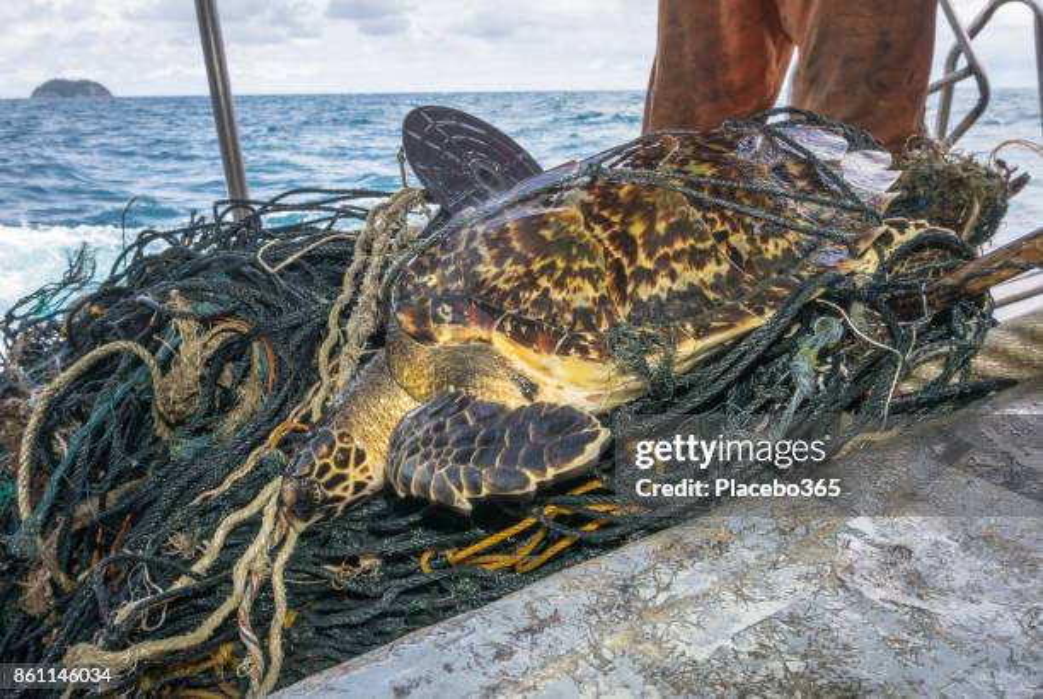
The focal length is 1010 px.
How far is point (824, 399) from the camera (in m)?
0.825
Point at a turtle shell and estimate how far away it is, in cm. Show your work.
Location: (633, 249)
Edges: (391, 300), (878, 202)
Apparent size = sqrt((878 - 391)^2 + (300 - 202)^2) = 497 px
Real size: about 44.7 cm
Distance from the camera = focal length * real size / apparent size = 1010 * 44.7 / 497 = 90.8 cm
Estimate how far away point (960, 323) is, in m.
0.900
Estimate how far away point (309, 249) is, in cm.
111.6
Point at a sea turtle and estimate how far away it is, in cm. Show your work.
Location: (568, 290)
Edges: (287, 474), (870, 152)
Apparent size = sqrt((870 - 287)^2 + (474 - 152)^2) = 666 px
Real size: about 59.4 cm
Distance from the camera = focal length * real size / apparent size = 1010 * 59.4 / 666 = 90.1 cm
